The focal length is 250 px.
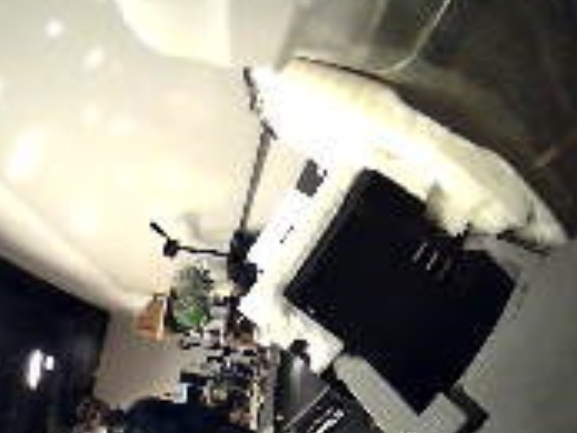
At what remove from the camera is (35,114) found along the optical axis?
0.560 metres

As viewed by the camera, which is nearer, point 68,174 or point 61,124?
point 61,124

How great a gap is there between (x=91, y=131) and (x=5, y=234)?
6.998 ft

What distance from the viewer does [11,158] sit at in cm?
69.2

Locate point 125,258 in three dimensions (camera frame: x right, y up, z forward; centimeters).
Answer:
(-123.1, -29.3, 168.9)

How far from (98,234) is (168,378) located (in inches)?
197.61

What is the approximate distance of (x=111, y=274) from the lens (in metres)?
2.114

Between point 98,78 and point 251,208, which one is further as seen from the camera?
point 251,208

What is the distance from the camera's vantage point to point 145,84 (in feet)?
1.876

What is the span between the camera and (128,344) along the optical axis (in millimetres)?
4764

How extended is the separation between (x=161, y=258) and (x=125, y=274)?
0.832 meters

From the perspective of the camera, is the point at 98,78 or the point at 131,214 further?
the point at 131,214

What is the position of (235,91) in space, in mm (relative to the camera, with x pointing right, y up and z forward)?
(-114, 315, 618)

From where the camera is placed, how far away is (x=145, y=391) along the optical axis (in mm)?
4327

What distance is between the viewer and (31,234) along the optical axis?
1.417 m

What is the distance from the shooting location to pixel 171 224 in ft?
3.990

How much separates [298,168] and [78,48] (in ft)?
2.331

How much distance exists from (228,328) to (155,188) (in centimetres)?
93.1

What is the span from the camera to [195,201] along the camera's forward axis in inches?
40.82

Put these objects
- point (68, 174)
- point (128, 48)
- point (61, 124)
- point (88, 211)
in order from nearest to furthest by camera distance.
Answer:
1. point (128, 48)
2. point (61, 124)
3. point (68, 174)
4. point (88, 211)

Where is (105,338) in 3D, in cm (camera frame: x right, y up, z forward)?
(-429.7, -290.6, 467.7)

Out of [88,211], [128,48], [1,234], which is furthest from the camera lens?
[1,234]

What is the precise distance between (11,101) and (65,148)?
27.2 centimetres
